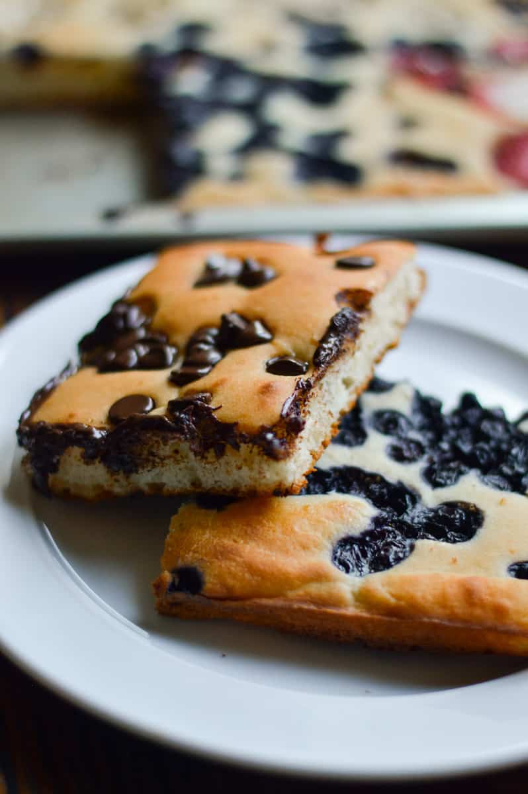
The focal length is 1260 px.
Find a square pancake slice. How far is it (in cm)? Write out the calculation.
Pixel: (221, 370)
Edges: (28, 469), (418, 269)
Apparent size = sqrt((418 - 28)^2 + (469 - 269)^2) = 438 px
Physical size: about 9.8 cm
Distance = focal length * physical size / apparent size = 1260 * 9.8 / 438 = 28.2 cm
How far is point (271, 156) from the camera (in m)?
0.40
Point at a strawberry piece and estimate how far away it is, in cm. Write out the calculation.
Pixel: (429, 66)
Edges: (393, 51), (463, 79)
Apparent size = sqrt((463 - 393)^2 + (79 - 51)^2) = 75 px
Physical size: about 2.6 cm
Distance = focal length * physical size / apparent size = 1260 * 2.6 / 75 = 43.7 cm
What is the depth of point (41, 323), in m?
0.32
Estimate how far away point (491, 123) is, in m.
0.42
